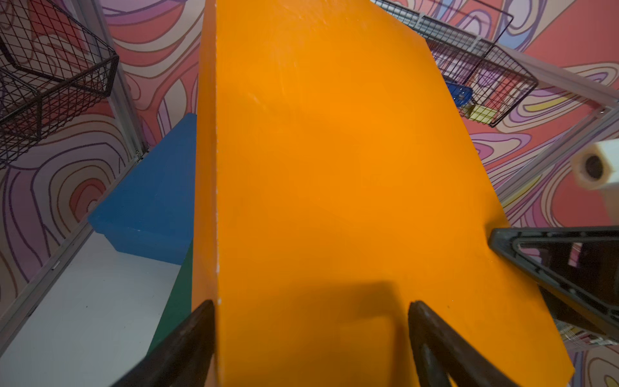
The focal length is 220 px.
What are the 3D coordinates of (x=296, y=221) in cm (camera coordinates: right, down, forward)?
(-0.5, 1.2, 8.9)

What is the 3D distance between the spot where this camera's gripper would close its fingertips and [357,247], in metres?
0.034

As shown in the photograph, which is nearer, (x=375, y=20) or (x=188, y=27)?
(x=375, y=20)

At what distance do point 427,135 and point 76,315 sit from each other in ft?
1.890

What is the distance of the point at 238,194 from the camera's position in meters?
0.082

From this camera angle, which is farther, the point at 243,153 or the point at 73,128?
the point at 73,128

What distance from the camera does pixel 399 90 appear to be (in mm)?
174

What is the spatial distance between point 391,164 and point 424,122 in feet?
0.233

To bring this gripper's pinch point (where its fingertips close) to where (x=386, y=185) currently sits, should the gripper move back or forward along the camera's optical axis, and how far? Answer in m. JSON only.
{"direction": "forward", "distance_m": 0.027}

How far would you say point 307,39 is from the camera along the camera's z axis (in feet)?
0.461

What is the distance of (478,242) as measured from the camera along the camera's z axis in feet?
0.506

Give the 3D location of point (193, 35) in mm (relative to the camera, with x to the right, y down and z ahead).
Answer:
(-253, -317, 472)

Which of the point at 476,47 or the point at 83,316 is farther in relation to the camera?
the point at 476,47

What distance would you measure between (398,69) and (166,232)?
0.408 m

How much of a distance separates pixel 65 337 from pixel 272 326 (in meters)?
0.501

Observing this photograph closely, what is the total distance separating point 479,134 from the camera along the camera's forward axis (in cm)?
63.1

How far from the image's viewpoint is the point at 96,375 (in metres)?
0.328

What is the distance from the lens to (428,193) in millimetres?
142

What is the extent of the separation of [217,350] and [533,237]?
0.710 feet

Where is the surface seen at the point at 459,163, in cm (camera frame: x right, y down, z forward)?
(12.6, -2.2, 18.3)

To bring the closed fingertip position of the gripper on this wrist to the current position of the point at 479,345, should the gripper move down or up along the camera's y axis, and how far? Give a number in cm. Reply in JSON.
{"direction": "down", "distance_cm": 2.7}

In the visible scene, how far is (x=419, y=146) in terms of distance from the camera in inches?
6.19

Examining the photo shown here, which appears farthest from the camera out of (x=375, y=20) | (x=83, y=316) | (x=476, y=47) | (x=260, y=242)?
(x=476, y=47)

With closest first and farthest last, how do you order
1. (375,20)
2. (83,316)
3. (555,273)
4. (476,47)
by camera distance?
(555,273)
(375,20)
(83,316)
(476,47)

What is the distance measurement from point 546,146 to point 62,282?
1.212 m

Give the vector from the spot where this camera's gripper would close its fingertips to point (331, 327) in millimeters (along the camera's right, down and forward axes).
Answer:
(8, -3, -16)

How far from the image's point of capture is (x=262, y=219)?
0.272 ft
